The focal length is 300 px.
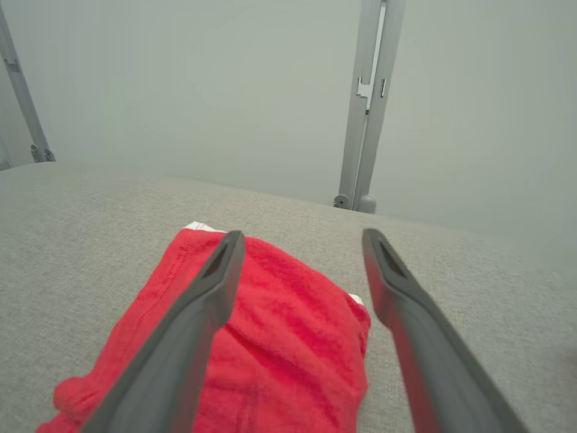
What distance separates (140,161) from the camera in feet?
2.880

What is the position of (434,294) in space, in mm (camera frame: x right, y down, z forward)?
(130, 69, 262)

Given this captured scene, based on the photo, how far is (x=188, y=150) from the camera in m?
0.808

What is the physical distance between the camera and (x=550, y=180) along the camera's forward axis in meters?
0.580

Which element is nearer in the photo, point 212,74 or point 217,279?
point 217,279

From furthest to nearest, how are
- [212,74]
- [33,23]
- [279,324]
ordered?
[33,23], [212,74], [279,324]

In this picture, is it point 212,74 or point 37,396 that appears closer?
point 37,396

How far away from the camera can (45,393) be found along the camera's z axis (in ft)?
0.588

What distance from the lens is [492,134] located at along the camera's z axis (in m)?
0.576

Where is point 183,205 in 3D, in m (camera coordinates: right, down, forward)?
(-0.136, -0.014, 0.384)

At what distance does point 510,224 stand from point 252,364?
2.348ft

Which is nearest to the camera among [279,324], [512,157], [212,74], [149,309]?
[279,324]

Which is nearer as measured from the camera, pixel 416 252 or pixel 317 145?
pixel 416 252

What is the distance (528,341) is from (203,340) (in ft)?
0.862

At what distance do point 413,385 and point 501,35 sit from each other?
65.7cm

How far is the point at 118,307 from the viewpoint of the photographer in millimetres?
235

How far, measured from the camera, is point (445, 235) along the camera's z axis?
1.198ft

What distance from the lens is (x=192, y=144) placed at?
0.794 m

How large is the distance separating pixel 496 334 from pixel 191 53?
0.755 m

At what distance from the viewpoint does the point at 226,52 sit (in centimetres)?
65.1

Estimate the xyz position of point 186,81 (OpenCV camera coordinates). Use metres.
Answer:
(-0.247, -0.327, 0.712)

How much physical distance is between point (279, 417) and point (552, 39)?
2.269 ft

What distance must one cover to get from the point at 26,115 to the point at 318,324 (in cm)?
116.5
